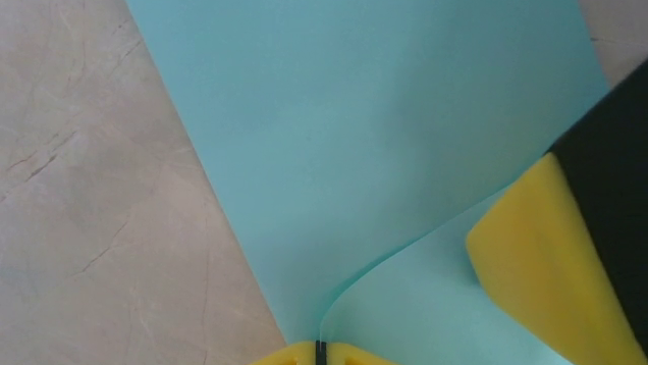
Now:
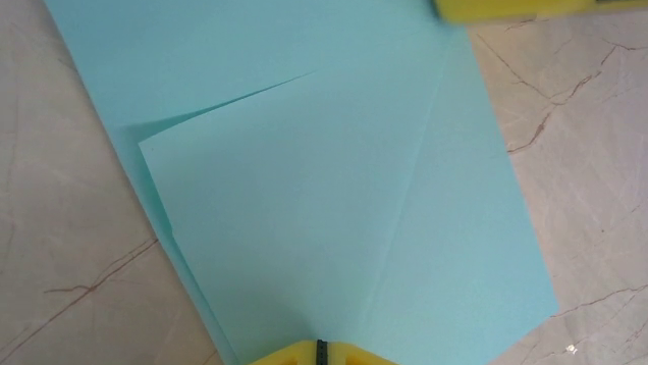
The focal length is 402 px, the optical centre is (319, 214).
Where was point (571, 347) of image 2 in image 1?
out of view
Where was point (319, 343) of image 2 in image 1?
on the gripper
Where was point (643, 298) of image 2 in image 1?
out of view
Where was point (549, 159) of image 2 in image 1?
out of view
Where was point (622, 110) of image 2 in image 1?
out of view
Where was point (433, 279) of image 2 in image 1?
out of view
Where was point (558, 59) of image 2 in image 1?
out of view
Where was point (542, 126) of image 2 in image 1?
out of view
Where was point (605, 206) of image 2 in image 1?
out of view
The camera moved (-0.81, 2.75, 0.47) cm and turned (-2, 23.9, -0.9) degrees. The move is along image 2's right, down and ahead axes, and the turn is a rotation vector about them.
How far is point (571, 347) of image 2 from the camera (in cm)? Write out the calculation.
Same point in image 1: out of view, so can't triangulate
Depth: about 12.7 cm
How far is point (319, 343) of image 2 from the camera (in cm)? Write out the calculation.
Same point in image 1: it moves with the camera, so can't triangulate
Depth: about 8.8 cm
